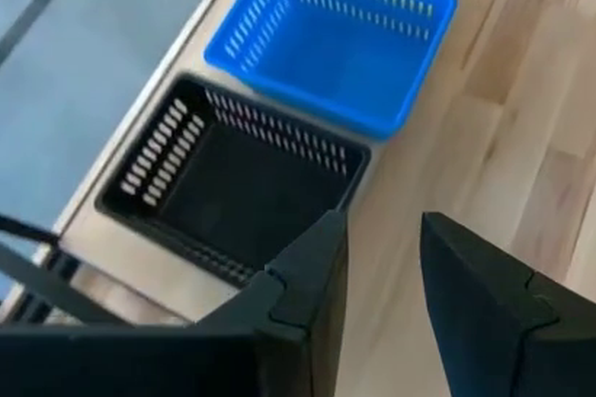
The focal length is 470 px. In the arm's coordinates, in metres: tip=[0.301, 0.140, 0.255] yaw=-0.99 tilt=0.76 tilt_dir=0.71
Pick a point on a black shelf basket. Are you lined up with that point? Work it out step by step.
Black shelf basket: at (230, 185)
Spot straight below the gripper: (411, 318)
Error right in the picture: about -0.140 m
Error up in the picture: about 0.102 m
Picture right, in the arm's axes = (cos(yaw), sin(yaw)) = (cos(-0.99), sin(-0.99)) = (0.549, -0.836)
Picture up, in the arm's axes = (-sin(yaw), cos(yaw)) = (0.836, 0.549)
Move = error right * picture right + error up * picture up = -0.140 * (0.549, -0.836) + 0.102 * (0.836, 0.549) = (0.008, 0.173) m
New position = tip + move = (0.301, 0.140) + (0.008, 0.173) = (0.309, 0.313) m
Distance to move = sqrt(0.008^2 + 0.173^2) = 0.173 m
Lined up (within 0.02 m)? 0.173 >= 0.02, so no
